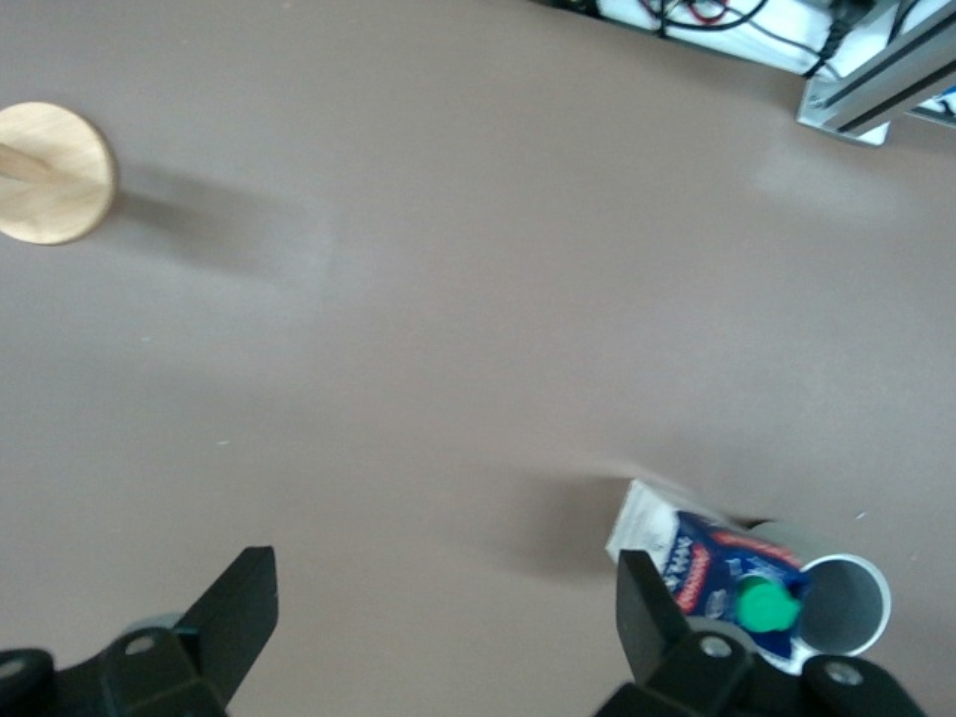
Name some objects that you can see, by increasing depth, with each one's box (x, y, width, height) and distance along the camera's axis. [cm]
1. white cup: [750, 521, 142, 135], 47.3 cm
2. wooden paper towel holder: [0, 102, 117, 143], 51.3 cm

